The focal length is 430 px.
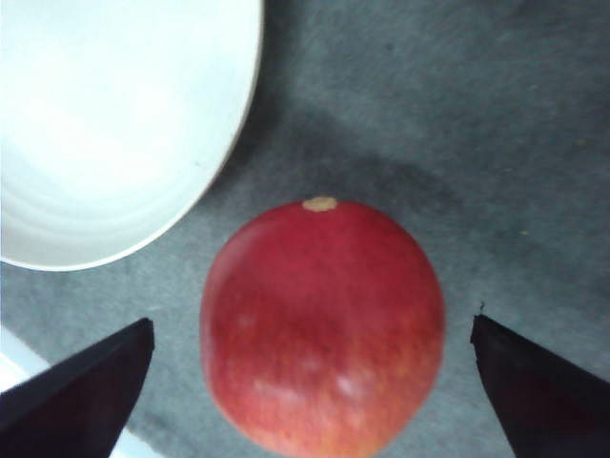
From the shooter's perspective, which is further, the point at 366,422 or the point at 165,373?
the point at 165,373

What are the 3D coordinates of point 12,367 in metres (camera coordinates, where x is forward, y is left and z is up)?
(0.234, 0.163, -0.076)

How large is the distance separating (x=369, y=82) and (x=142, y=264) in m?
0.131

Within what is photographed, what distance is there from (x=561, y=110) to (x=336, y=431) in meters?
0.128

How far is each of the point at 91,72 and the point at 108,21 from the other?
2.4 cm

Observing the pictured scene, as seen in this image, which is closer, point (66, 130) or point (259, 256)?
point (259, 256)

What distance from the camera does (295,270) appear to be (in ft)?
0.377

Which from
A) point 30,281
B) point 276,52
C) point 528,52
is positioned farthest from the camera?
point 30,281

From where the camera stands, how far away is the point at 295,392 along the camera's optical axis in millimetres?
107

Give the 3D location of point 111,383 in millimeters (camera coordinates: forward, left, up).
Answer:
(95, 44, -34)

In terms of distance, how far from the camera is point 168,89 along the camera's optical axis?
0.609 ft

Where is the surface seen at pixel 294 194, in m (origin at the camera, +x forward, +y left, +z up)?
(0.179, 0.008, 0.014)

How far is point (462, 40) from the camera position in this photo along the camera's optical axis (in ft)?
0.509

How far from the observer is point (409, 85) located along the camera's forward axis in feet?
0.531

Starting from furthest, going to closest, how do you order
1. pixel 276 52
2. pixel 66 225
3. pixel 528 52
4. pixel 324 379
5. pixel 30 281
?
pixel 30 281
pixel 66 225
pixel 276 52
pixel 528 52
pixel 324 379

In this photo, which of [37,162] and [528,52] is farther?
[37,162]

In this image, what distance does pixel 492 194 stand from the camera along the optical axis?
0.159 metres

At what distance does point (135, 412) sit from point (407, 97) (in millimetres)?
135

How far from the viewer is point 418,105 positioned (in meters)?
0.162

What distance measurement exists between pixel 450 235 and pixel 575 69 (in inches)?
2.75

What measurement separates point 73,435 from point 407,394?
0.261 ft

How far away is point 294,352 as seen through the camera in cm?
10.8

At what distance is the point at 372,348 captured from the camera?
10.9 centimetres
